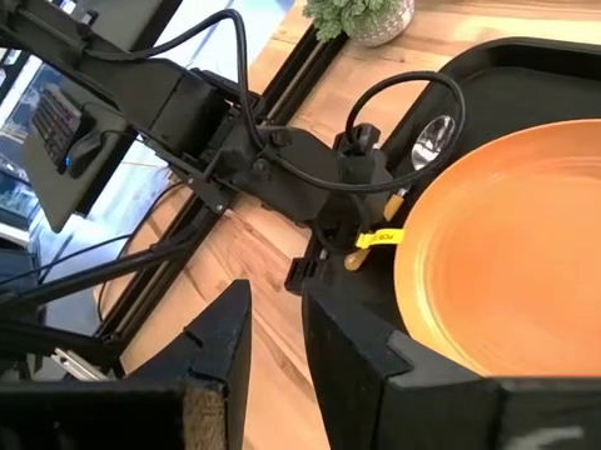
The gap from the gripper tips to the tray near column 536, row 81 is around 443mm.
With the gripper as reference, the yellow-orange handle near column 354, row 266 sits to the right.
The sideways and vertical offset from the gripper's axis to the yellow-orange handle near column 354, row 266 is 115mm right and 148mm down.
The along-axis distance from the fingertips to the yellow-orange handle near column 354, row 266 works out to 315mm.
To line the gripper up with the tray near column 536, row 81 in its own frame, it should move 285mm right and 50mm up.
